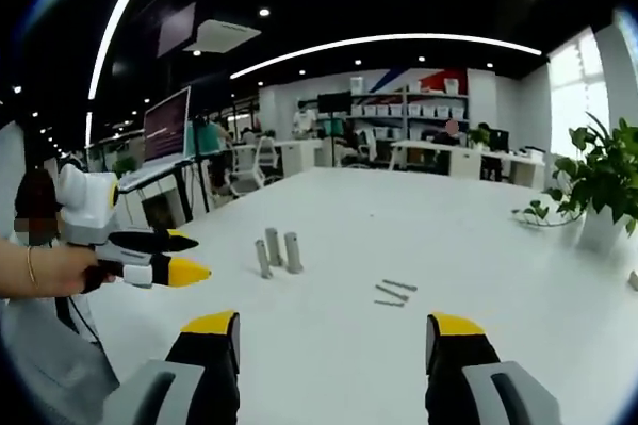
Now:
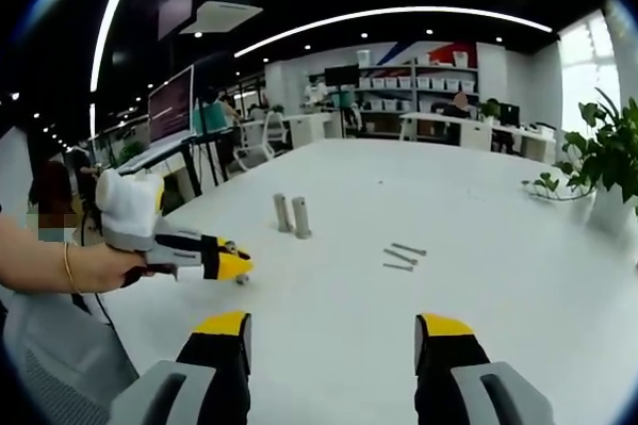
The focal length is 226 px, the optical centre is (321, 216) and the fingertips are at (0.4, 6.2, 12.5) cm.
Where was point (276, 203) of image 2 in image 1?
[267, 237]
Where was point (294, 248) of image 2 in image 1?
[285, 284]
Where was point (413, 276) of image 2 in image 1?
[404, 311]
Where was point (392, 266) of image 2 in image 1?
[383, 303]
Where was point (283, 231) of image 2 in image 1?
[274, 265]
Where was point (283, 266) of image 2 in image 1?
[274, 302]
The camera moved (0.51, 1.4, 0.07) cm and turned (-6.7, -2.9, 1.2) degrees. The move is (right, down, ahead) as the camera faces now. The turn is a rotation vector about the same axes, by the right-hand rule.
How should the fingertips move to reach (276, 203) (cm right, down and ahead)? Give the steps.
Match in image 1: (267, 237)
Lens distortion: small
With the camera's turn undone = (267, 237) rotated by (6.7, 2.9, -1.2) degrees = (279, 211)
Shift in y = 211 - 203 = 8 px, too small to triangulate
Estimated depth ≈ 36.2 cm
Right of the camera ≈ -7.4 cm
Down from the camera ≈ -2.1 cm
From the fingertips = (right, down, depth) - fingertips = (-7.4, -2.1, 36.2) - (0.4, 6.2, 12.5) = (-7.8, -8.3, 23.7) cm
Between the fingers? no
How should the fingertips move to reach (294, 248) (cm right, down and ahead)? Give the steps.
Match in image 1: (285, 284)
Lens distortion: small
With the camera's turn undone = (285, 284) rotated by (6.7, 2.9, -1.2) degrees = (299, 256)
Shift in y = 256 - 248 = 8 px, too small to triangulate
Estimated depth ≈ 33.8 cm
Right of the camera = (x - centre x) · depth / focal length = (294 - 321) · 33.8 / 226 = -4.0 cm
Down from the camera = (y - centre y) · depth / focal length = (248 - 216) · 33.8 / 226 = 4.8 cm
From the fingertips = (right, down, depth) - fingertips = (-4.0, 4.8, 33.8) - (0.4, 6.2, 12.5) = (-4.4, -1.4, 21.3) cm
Between the fingers? no
